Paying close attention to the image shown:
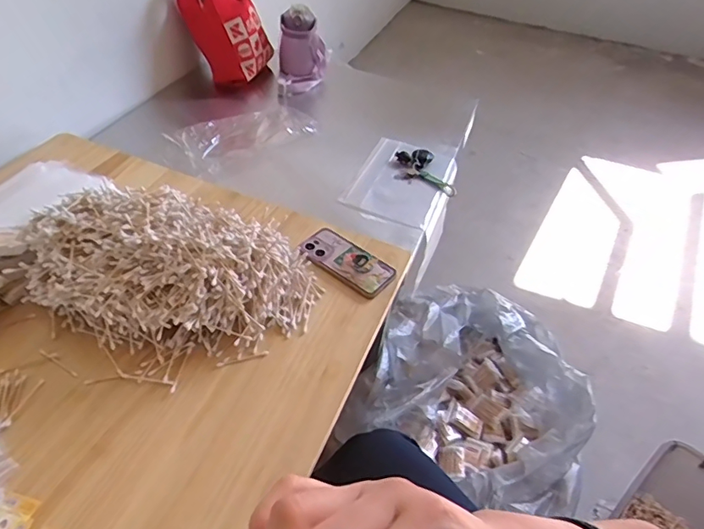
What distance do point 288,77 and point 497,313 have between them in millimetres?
901

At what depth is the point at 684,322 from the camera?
154.0cm

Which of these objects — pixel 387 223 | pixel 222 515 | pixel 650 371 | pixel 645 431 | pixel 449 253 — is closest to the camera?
pixel 222 515

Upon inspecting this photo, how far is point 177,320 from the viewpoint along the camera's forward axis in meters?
0.654

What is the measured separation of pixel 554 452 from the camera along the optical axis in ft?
3.372

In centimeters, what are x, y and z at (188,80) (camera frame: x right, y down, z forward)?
(-46.6, -52.6, 143.5)

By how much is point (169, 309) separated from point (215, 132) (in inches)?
27.30

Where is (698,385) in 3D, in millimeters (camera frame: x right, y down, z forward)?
(942, 328, 1376)

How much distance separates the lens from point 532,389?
1202 mm

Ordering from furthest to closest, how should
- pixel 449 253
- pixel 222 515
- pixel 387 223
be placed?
pixel 449 253 > pixel 387 223 > pixel 222 515

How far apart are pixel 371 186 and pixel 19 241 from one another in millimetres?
676

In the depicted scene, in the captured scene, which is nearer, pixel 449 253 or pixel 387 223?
pixel 387 223

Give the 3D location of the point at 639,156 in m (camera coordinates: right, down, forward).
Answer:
(1.440, -0.542, 2.535)

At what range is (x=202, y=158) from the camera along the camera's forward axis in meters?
1.140

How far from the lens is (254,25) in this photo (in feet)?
4.512

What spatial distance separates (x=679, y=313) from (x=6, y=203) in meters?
1.768

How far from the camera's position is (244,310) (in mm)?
695

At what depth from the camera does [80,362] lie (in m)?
0.667

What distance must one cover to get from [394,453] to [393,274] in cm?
29.5

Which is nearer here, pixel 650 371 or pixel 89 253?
pixel 89 253

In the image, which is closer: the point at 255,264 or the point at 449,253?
the point at 255,264

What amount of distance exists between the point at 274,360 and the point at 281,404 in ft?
0.219

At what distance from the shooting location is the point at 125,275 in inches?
25.67
